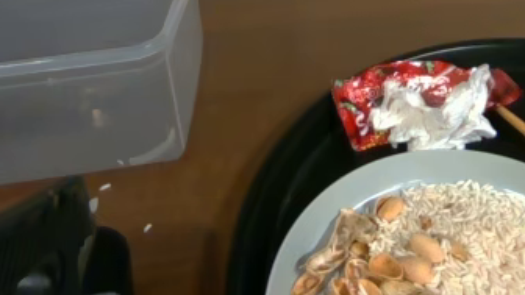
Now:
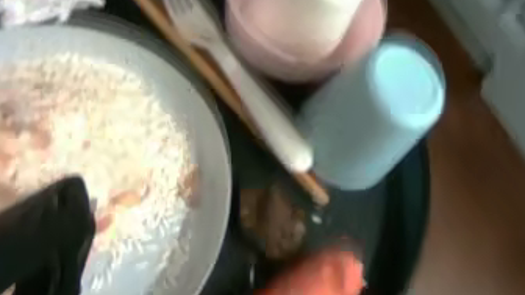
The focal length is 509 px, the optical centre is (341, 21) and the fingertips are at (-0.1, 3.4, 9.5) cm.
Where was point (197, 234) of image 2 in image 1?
out of view
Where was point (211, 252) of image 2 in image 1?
out of view
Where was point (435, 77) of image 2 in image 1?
out of view
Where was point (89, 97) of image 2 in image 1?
[498, 219]
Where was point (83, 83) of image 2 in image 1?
[489, 207]
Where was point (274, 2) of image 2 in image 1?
out of view
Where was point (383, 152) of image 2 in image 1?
out of view
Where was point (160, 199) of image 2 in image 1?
out of view
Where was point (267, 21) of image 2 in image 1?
out of view
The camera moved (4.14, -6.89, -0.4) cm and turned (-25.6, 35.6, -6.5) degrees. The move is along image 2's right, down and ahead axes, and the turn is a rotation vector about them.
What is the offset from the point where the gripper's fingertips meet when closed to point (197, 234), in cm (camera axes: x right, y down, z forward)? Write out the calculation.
Match in image 1: out of view, so can't triangulate
Depth by eye: about 28.0 cm
Right of the camera = (x - centre x) * depth / focal length = (197 - 341) * 28.0 / 509 = -7.9 cm
Down from the camera = (y - centre y) * depth / focal length = (234 - 21) * 28.0 / 509 = 11.7 cm
Offset = (right, down, depth) - fingertips = (-7.9, 11.7, 28.0) - (-0.1, 3.4, 9.5) = (-7.8, 8.3, 18.5) cm
Between the fingers? no
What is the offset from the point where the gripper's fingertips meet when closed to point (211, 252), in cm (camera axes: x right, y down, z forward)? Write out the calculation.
Match in image 1: out of view, so can't triangulate
Depth by eye: about 27.9 cm
Right of the camera = (x - centre x) * depth / focal length = (211 - 341) * 27.9 / 509 = -7.1 cm
Down from the camera = (y - centre y) * depth / focal length = (252 - 21) * 27.9 / 509 = 12.7 cm
Offset = (right, down, depth) - fingertips = (-7.1, 12.7, 27.9) - (-0.1, 3.4, 9.5) = (-7.0, 9.3, 18.4) cm
Between the fingers? no
